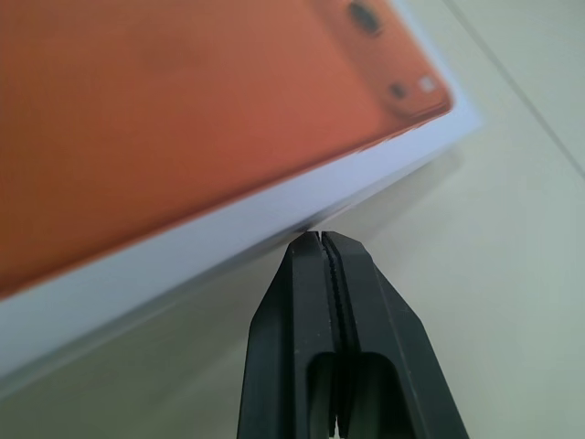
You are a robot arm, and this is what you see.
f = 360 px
Query: Estimate the distance from the camera to point [438, 112]. [inches]
Result: 5.3 inches.
Query: Does point [132, 241] lie beyond 2 inches of the camera?
Result: Yes.
Query: distance camera point [460, 17]
[inches]
Result: 8.3 inches.
Query: distance from camera to point [398, 164]? [inches]
Result: 4.2 inches.
Query: Compared with point [334, 336], is point [313, 182] closer to the camera?
Result: No.
Query: What's the depth to point [160, 247]? [inches]
Result: 2.7 inches.
Query: What is the true 3D distance from point [334, 336] to point [132, 241]? [inches]
Result: 1.8 inches.
Query: How far apart are point [438, 112] and point [313, 182] in real space, point to point? [inches]
Result: 3.0 inches.
